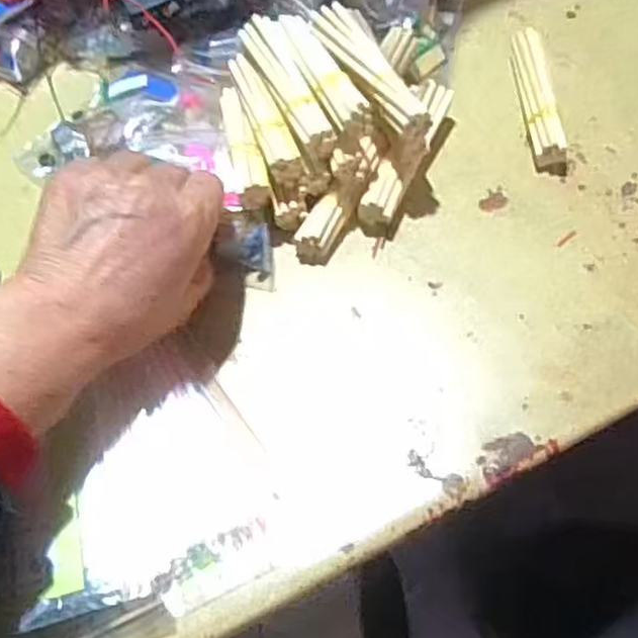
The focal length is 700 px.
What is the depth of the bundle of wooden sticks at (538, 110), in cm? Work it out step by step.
Edge pixels: (520, 28), (555, 175)
True size ≈ 9.5 cm
Size in pixels = sqrt((555 - 520)^2 + (175 - 28)^2) = 151 px
Distance = focal length * true size / size in pixels = 700 * 9.5 / 151 = 44.0 cm
